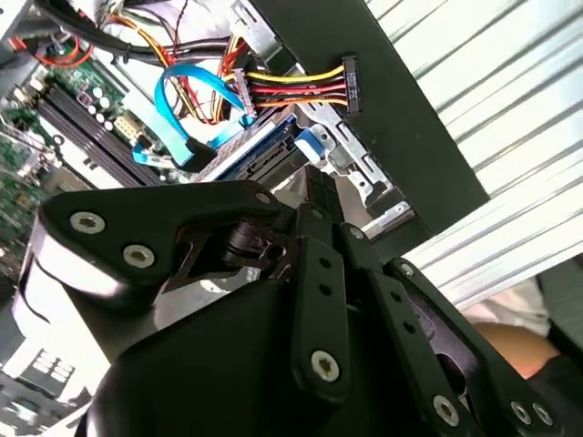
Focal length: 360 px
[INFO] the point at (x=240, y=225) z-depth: 110 millimeters
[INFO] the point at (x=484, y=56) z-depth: 317 millimeters
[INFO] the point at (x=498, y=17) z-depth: 301 millimeters
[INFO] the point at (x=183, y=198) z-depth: 95 millimeters
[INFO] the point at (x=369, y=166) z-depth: 190 millimeters
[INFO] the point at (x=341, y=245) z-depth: 122 millimeters
